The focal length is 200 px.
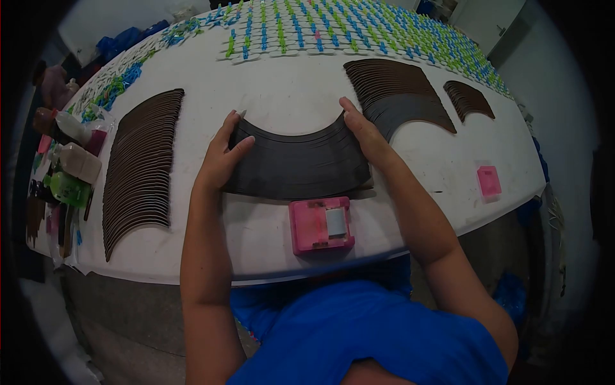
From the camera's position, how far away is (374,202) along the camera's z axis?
391 millimetres

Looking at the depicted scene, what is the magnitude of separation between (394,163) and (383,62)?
394 millimetres

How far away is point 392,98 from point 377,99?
0.149 feet

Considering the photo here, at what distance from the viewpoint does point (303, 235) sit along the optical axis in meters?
0.333

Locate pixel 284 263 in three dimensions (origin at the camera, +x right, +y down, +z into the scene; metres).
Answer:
(-0.041, 0.129, 0.350)

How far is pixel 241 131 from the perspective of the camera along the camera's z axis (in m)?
0.398

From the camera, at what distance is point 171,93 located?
1.372ft

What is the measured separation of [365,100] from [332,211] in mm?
300

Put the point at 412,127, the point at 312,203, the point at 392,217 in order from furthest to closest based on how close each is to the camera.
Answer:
the point at 412,127, the point at 392,217, the point at 312,203

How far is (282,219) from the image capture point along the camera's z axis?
1.225 feet

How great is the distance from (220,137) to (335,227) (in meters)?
0.266

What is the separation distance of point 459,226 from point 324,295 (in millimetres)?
373

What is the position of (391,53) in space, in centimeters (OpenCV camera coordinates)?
(29.8, -49.4, 50.5)

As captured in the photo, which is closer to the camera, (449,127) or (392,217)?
(392,217)

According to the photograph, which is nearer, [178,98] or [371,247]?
[371,247]

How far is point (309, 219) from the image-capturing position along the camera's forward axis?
0.342 meters

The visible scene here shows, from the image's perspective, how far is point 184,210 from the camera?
14.36 inches

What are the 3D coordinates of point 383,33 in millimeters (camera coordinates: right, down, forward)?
(307, -641, 539)

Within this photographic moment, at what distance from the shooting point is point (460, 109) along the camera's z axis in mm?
459

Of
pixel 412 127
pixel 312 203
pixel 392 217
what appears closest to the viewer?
pixel 312 203

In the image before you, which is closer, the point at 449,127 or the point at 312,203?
the point at 312,203

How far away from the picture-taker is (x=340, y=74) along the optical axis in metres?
0.471

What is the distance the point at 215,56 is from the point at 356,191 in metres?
0.598
